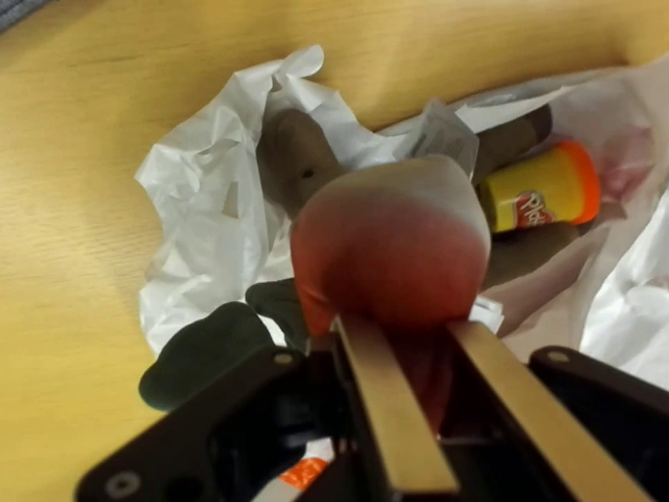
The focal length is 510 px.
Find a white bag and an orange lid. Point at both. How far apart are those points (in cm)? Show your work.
White bag: at (631, 110), depth ≈ 31.2 cm
Orange lid: at (572, 148), depth ≈ 31.7 cm
Difference in the image plane ≈ 4.0 cm
Depth difference = 31.7 - 31.2 = 0.5 cm
Total distance = √(difference in the image plane² + depth difference²) = √(4.0² + 0.5²) = 4.0 cm
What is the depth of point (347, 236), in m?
0.13
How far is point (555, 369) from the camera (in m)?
0.12
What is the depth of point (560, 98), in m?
0.32
